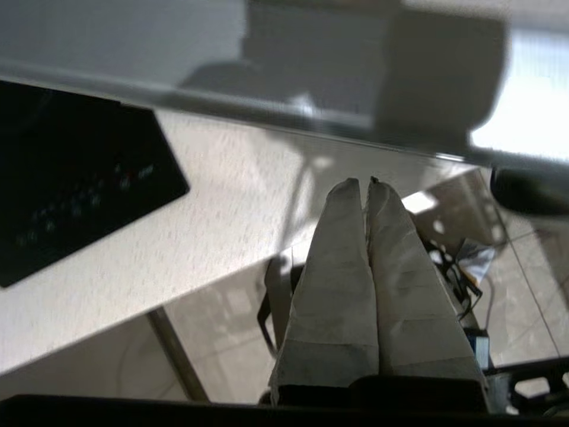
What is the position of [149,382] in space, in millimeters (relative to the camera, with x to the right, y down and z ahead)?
(-399, 505, 1176)

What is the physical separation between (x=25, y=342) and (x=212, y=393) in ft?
3.19

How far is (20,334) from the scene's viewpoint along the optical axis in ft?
1.70

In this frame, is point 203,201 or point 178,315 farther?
point 178,315

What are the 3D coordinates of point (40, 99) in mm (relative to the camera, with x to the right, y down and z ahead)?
(-270, -126, 452)

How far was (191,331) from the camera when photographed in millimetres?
1324

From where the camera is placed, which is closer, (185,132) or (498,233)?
(185,132)

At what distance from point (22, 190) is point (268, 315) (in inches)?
26.18

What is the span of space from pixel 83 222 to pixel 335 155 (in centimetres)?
30.1

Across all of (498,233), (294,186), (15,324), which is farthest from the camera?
(498,233)

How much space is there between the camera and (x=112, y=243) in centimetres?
45.5

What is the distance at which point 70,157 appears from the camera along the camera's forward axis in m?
0.45

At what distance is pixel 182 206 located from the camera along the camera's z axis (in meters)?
0.42

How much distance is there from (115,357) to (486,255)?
3.587 feet

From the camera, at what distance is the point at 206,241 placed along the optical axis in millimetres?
419

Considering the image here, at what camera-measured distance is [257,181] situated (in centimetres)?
39.4

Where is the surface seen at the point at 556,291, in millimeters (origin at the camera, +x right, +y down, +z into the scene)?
(791, 228, 1031)

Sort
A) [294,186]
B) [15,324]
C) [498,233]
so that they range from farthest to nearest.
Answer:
[498,233] > [15,324] > [294,186]

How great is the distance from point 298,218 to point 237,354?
3.399 feet

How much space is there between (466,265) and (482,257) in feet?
0.17

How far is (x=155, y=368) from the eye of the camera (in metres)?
1.21

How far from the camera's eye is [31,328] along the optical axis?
510 millimetres

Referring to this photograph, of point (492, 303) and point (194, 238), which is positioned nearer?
point (194, 238)
